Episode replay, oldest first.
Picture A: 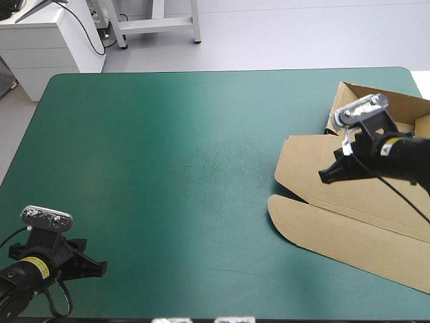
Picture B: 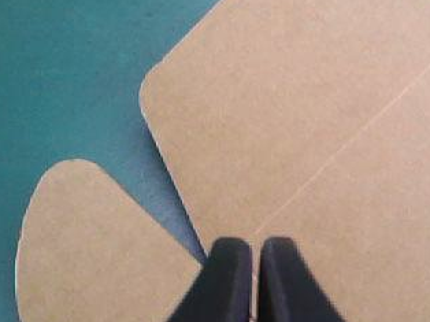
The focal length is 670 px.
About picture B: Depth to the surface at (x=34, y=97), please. Around 38.9 cm.
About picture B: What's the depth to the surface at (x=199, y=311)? Around 9.3 cm.
